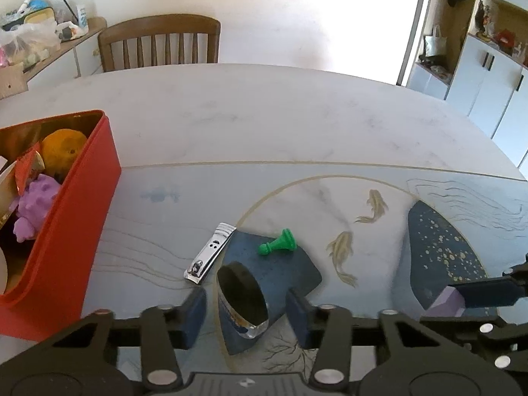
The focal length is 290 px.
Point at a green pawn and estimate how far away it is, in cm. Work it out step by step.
Location: (277, 242)
Endpoints: (260, 244), (295, 239)
Span in the image = √((295 - 260)² + (244 - 239)²) = 35 px
Real span ≈ 2.5 cm
Distance from the camera = focal length × real span / span in the image = 290 × 2.5 / 35 = 20.7 cm
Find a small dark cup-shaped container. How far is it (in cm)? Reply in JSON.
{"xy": [243, 298], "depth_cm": 13.1}
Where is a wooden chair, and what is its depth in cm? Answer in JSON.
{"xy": [160, 25], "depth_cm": 81.5}
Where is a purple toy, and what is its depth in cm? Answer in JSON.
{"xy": [34, 208], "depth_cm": 15.5}
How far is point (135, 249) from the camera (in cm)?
20.0
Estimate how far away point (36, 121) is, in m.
0.208
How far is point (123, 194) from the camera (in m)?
0.237
